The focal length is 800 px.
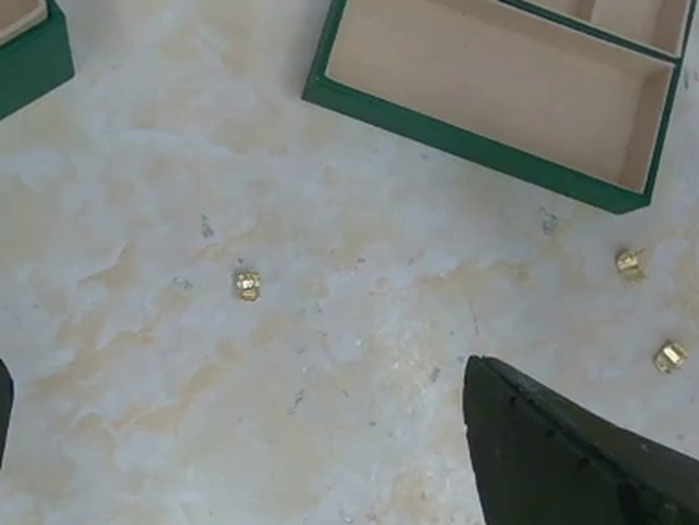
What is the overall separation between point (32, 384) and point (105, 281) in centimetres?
5.0

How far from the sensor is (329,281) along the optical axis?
340 millimetres

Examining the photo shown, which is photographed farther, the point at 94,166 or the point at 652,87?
the point at 652,87

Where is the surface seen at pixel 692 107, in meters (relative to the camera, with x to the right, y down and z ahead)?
(0.159, -0.073, 0.402)

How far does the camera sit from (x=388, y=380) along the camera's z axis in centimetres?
34.2

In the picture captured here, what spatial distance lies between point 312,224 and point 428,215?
0.052 meters

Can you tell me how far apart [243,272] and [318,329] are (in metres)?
0.040

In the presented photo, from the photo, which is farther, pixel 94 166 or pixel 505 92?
pixel 505 92

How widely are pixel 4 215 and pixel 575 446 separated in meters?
0.264

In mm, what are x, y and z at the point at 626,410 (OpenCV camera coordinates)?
(121, 66, 371)

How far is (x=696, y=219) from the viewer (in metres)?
0.394

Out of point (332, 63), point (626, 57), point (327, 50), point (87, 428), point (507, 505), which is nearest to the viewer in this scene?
point (507, 505)

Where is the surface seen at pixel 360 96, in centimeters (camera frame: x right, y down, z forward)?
(0.3, -6.9, 33.3)

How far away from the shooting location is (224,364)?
32.3 centimetres

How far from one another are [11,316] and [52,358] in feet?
0.077

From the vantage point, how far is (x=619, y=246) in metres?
0.381

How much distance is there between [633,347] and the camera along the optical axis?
0.376 m

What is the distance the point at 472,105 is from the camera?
1.199 feet

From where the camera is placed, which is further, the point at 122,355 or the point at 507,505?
the point at 122,355

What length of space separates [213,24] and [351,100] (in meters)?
0.069

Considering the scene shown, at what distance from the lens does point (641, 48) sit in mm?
371

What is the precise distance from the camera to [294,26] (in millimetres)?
351

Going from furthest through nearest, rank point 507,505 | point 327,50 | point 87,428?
point 327,50
point 87,428
point 507,505
